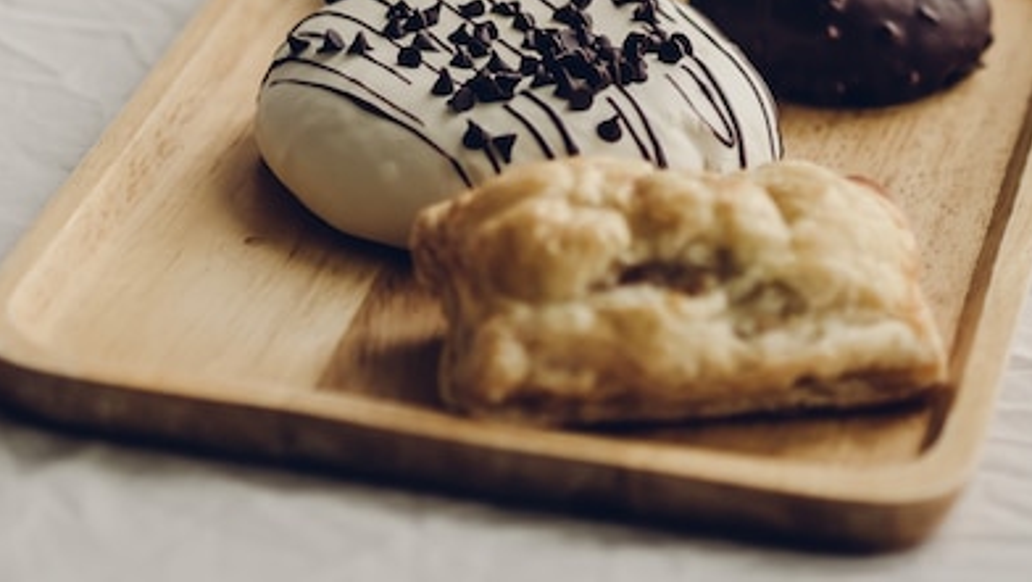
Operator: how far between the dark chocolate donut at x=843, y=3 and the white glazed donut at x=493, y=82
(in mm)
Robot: I get 95 mm.
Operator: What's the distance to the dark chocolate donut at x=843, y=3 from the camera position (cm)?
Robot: Depth: 67.2 cm.
